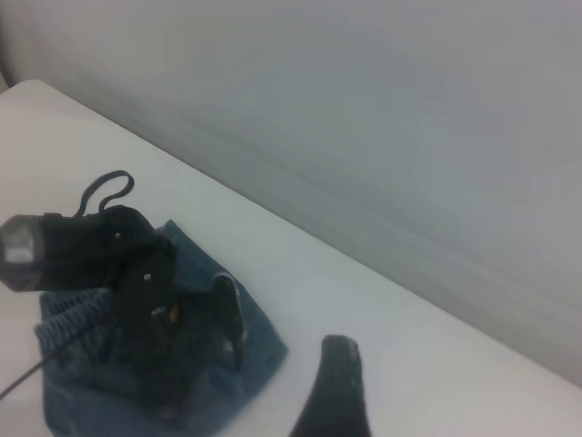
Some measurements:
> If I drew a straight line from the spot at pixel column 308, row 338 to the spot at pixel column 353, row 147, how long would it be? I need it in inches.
My estimate is 10 inches.
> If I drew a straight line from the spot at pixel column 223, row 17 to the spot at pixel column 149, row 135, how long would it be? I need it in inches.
My estimate is 14 inches.
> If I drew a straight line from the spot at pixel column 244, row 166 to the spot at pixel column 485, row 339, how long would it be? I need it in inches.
My estimate is 17 inches.
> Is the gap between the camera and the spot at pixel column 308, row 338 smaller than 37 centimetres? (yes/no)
No
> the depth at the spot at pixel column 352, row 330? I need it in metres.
I'd estimate 0.73 metres.
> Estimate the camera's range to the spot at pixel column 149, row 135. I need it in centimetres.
Depth: 100 centimetres.
